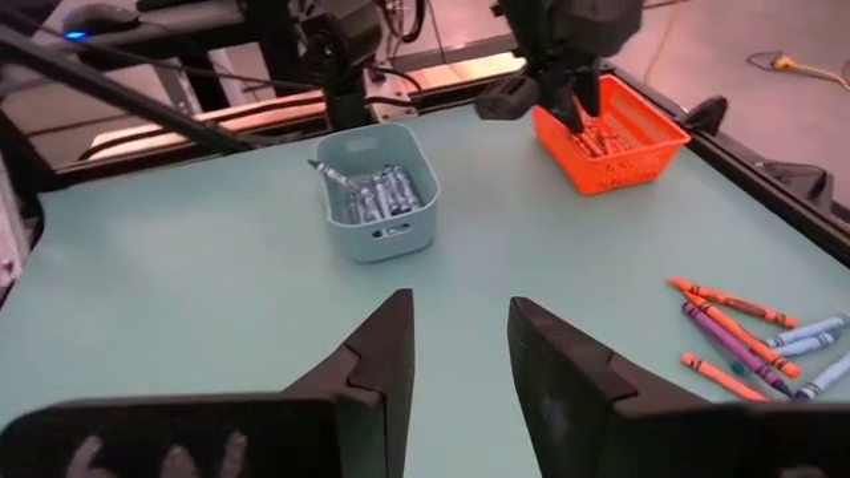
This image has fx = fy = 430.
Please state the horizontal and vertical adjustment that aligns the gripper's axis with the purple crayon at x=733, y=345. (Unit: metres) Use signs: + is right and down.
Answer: 0.214, 0.127
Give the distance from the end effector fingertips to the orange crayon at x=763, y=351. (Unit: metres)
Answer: 0.305
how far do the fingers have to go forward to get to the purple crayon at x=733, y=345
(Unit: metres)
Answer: 0.171
